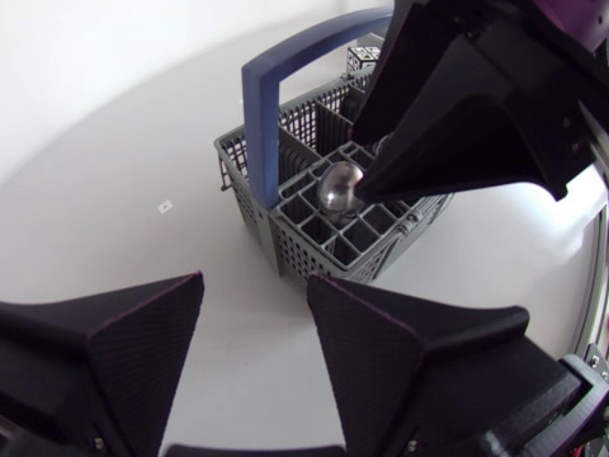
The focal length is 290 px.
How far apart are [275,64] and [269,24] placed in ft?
2.43

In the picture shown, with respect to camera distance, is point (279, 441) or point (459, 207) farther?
point (459, 207)

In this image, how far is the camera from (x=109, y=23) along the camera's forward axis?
368 millimetres

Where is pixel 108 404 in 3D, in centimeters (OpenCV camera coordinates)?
(-3.4, 3.4, 3.7)

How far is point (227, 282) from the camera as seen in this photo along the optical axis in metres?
0.28

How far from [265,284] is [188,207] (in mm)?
139

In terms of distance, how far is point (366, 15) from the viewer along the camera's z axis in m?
0.12

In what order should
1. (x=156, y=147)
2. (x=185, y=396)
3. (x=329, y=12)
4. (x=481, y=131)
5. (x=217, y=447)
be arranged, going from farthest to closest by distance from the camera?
(x=329, y=12) > (x=156, y=147) > (x=185, y=396) > (x=217, y=447) > (x=481, y=131)

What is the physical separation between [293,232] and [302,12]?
82.8cm

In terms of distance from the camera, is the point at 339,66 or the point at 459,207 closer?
the point at 459,207

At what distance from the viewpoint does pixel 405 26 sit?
9.1 centimetres

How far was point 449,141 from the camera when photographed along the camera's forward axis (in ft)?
0.24

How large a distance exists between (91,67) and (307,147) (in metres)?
0.54

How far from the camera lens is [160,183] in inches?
13.68

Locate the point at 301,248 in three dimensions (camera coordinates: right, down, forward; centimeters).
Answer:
(-0.2, 1.3, 18.4)

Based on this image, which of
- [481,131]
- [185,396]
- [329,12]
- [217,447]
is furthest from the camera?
[329,12]

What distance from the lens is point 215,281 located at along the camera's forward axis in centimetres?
27.8

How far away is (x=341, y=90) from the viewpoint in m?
0.26

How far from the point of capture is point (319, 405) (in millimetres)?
217

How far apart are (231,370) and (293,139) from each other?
0.21 meters

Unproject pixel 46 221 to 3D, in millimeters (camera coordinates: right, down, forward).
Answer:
(-394, -2, 312)

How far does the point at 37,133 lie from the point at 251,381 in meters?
0.63

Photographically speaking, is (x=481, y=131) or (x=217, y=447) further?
(x=217, y=447)
